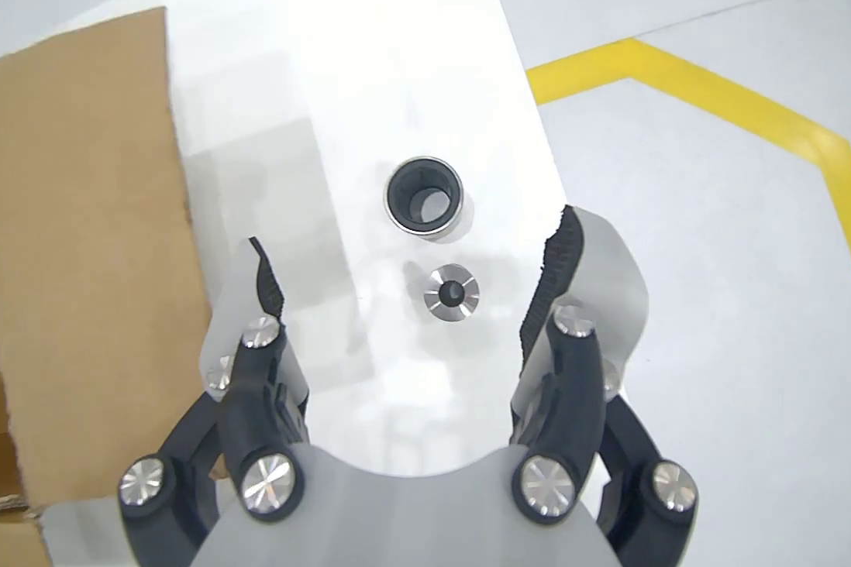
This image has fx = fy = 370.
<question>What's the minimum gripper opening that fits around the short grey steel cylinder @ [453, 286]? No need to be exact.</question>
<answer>About 4 cm</answer>
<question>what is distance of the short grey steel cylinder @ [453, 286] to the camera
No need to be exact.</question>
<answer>About 25 cm</answer>
